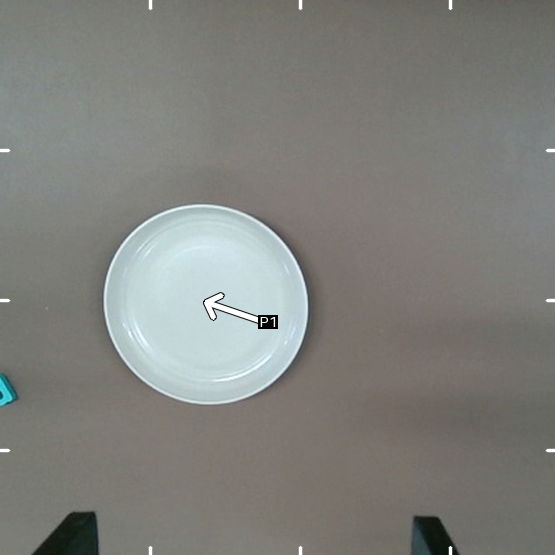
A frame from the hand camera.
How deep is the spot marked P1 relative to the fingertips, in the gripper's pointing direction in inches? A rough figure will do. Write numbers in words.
Fifteen inches.
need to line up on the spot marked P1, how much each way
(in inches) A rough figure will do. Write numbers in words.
Three inches left, two inches up.
